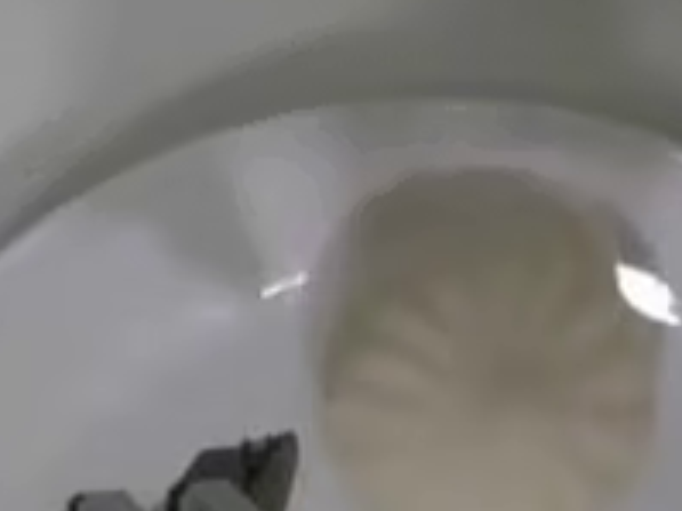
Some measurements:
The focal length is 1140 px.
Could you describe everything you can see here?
A rounded beige-brown object with folds running toward its middle, like a pleated bun, sits in a shiny white container with a curved rim. Bright reflections show on the white surface, and dark gripper tips poke in at the lower left. The whole view is quite blurry.
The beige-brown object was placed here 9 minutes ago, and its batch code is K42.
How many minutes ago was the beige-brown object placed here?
9 minutes
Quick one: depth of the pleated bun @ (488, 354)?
Its depth is about 24.4 centimetres.
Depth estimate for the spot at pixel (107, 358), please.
Depth: 26.9 centimetres.
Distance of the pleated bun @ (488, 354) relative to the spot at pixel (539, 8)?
I get 9.6 centimetres.
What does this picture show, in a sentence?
It is a blurry close-up of a rounded, beige-brown, pleated object inside a glossy white container, with dark gripper tips near the bottom edge.
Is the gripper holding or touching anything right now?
No, it doesn't appear to be holding or touching anything.
